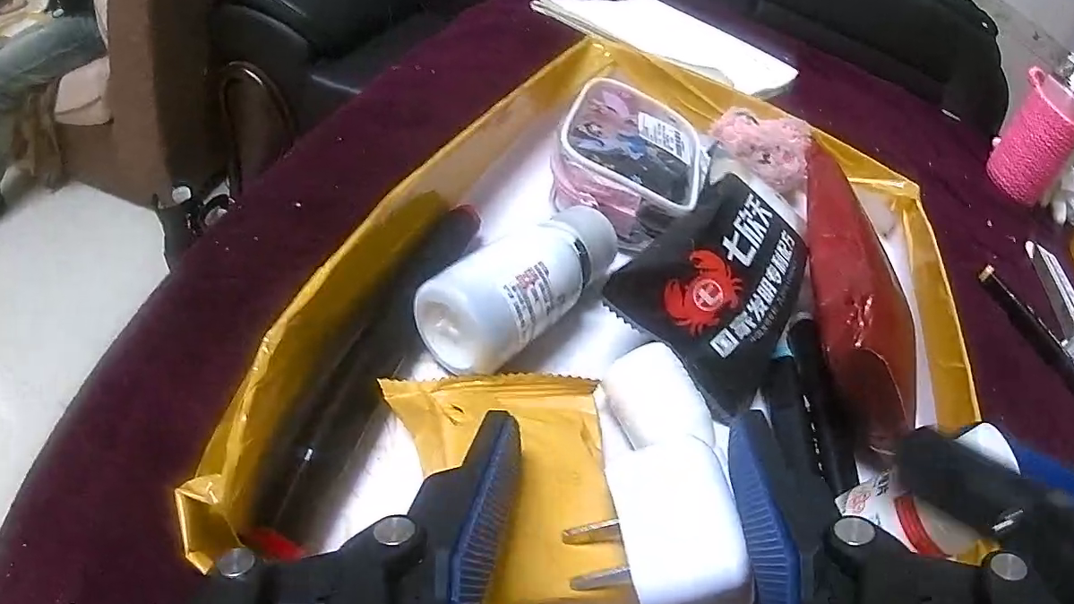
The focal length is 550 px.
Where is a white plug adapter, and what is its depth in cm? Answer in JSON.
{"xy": [689, 530], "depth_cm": 10.6}
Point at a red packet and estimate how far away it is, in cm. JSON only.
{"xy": [858, 297], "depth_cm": 18.1}
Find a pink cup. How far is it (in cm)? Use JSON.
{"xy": [1038, 126], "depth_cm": 43.0}
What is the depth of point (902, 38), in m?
1.247
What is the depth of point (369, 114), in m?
0.248
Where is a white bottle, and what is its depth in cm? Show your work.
Position in the image: (509, 297)
Edges: (486, 244), (550, 328)
Span in pixels = √((550 − 486)² + (328 − 244)²) = 106 px
Real span ≈ 3.2 cm
Distance from the camera = focal length × real span ÷ span in pixels = 550 × 3.2 ÷ 106 = 16.6 cm
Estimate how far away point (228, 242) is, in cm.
17.0
